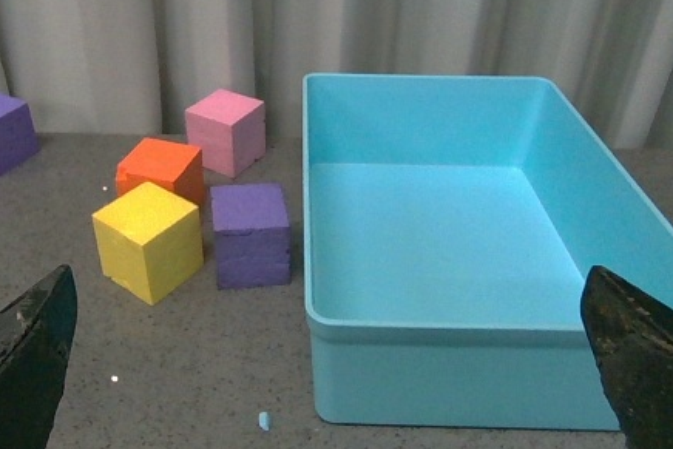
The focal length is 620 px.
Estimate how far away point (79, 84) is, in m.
0.684
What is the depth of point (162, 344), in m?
0.440
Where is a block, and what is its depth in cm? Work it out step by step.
Location: (150, 244)
Endpoints: (123, 195), (178, 286)
Apparent size = √((178 − 123)² + (286 − 195)²) = 106 px
Actual size ≈ 8.4 cm
Depth = focal length × actual size / apparent size = 620 × 8.4 / 106 = 49.1 cm
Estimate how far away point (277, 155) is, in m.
0.674
